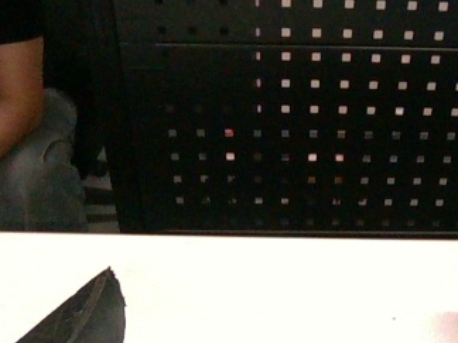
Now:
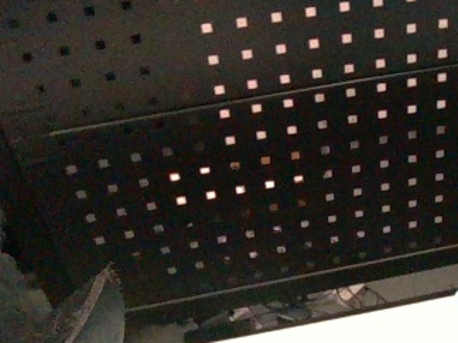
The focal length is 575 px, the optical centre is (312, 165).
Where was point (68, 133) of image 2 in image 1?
[173, 47]
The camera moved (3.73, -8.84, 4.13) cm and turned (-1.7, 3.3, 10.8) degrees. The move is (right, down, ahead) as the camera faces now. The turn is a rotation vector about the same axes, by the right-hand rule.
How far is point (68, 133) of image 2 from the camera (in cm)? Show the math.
In image 1: (173, 47)
Lens distortion: small
Without the rotation = (173, 47) rotated by (1.7, -3.3, -10.8) degrees = (115, 59)
Shift in y = 59 - 133 = -74 px
Pixels from centre = 59 - 165 = -106 px
Depth = (focal length * move down - pixels from centre * move ahead) / shift = (575 * (-8.84) - (-106) * 4.13) / (-74) = (-5083 - (-437.78)) / (-74) = -4645.22 / (-74) = 62.8 cm
